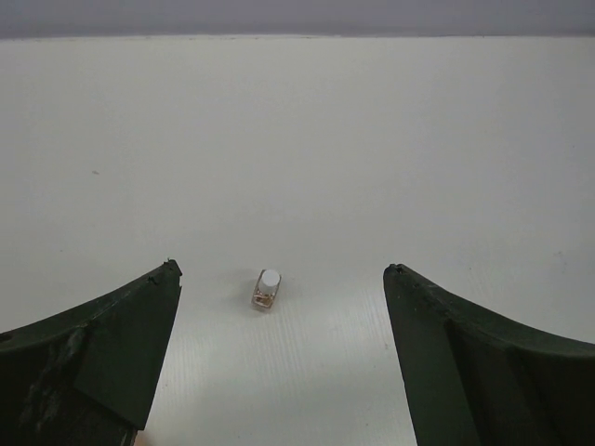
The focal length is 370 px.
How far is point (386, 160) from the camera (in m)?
0.47
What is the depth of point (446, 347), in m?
0.09
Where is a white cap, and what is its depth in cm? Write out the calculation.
Location: (270, 279)
Opposite edges: (264, 294), (273, 270)
Size in pixels = sqrt((273 - 264)^2 + (294 - 270)^2) = 26 px
True size: about 2.4 cm
Distance = focal length * true size / size in pixels = 370 * 2.4 / 26 = 34.2 cm
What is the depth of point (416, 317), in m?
0.11
